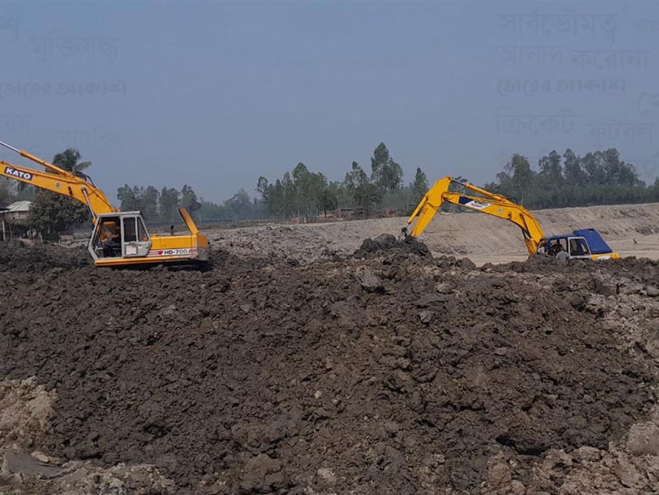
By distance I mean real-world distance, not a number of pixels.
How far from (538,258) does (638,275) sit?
3.20 m

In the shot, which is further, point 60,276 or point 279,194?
point 279,194

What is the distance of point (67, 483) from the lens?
25.5 feet

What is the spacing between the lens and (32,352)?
36.4ft

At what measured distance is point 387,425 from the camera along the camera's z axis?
8.06m

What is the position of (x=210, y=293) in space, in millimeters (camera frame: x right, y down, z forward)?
(-2012, 777, 12514)

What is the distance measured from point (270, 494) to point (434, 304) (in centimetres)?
363

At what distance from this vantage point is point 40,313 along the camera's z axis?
1248 cm

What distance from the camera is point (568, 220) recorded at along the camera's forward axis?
55.0 m

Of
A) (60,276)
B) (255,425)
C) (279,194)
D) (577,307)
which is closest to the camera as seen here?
(255,425)

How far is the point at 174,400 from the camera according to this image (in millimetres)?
9311

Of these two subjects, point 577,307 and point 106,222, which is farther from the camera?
point 106,222

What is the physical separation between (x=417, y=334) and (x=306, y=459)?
2327mm

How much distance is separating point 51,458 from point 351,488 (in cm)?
369

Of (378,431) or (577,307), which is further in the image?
(577,307)

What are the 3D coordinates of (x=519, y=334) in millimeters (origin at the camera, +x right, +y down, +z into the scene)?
(2358, 1083, 9268)

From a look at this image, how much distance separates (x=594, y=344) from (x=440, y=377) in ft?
6.94

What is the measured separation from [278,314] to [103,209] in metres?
8.48

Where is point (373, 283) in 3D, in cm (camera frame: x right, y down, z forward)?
(64, 53, 1096)

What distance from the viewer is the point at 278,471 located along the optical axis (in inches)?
302

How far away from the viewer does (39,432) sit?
9.25 m

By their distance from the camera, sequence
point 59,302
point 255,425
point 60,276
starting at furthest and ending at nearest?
1. point 60,276
2. point 59,302
3. point 255,425

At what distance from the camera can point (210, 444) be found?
28.0 ft
